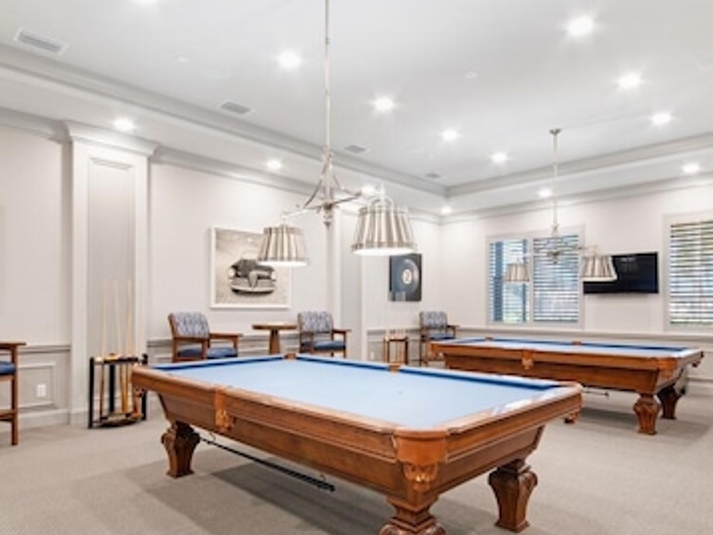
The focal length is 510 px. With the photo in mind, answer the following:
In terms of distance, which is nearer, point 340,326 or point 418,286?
point 340,326

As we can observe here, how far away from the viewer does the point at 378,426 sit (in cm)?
181

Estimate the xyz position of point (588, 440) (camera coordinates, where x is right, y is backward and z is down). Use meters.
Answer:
(2.01, -4.22, 1.50)

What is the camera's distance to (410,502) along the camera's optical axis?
1.91 metres

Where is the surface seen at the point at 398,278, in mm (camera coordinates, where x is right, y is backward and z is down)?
(749, -8787, 220)

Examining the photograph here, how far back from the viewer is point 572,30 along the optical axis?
147 inches

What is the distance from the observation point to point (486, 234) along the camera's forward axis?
9.14 meters

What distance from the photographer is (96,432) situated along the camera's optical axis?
4.66 m

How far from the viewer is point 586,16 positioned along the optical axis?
3.54m

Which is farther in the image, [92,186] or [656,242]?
[656,242]

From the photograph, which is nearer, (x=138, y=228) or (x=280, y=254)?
(x=280, y=254)

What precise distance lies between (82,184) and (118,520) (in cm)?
362

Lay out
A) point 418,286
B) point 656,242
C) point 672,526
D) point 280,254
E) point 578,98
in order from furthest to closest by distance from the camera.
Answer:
1. point 418,286
2. point 656,242
3. point 578,98
4. point 280,254
5. point 672,526

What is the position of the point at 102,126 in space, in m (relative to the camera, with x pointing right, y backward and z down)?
(-2.54, -5.30, -1.40)

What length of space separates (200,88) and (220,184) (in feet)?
5.92

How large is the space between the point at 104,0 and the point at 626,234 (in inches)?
273

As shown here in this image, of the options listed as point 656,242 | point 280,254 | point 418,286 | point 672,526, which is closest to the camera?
point 672,526

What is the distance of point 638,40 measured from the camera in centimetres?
384

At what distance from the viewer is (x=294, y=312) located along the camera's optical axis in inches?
279

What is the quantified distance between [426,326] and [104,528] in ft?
21.8

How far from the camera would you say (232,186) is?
21.6 ft

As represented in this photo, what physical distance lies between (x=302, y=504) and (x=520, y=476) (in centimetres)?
125

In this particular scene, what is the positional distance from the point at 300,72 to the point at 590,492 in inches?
153
